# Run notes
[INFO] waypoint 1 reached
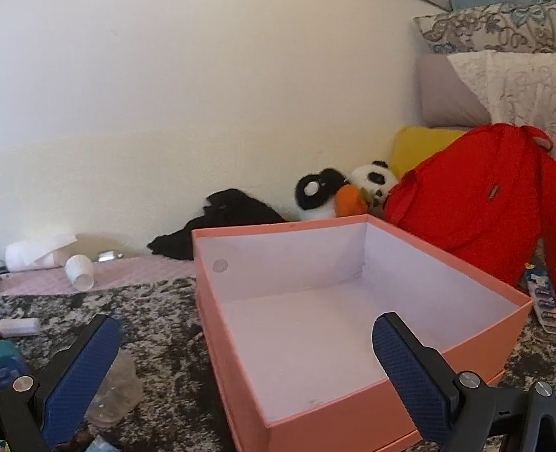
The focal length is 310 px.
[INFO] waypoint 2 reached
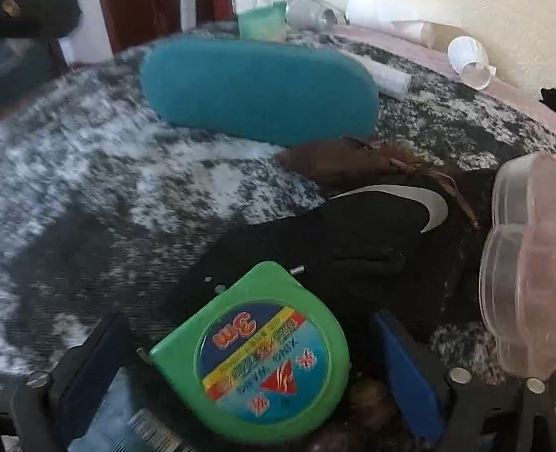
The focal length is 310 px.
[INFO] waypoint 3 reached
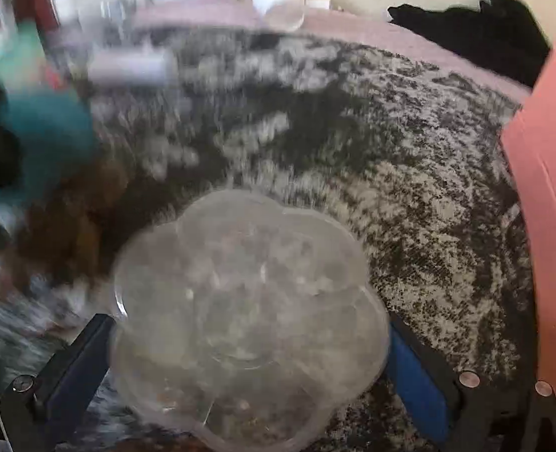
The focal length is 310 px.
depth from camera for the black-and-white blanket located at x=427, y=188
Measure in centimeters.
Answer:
~14.9 cm.
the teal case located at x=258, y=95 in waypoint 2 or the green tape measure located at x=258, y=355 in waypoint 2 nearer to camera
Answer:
The green tape measure.
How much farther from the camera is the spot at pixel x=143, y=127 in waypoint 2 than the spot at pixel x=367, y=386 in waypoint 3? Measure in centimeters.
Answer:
11.1 cm.
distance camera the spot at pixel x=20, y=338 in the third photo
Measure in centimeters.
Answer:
~9.0 cm.
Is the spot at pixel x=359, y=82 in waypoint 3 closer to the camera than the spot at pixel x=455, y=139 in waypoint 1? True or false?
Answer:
True.
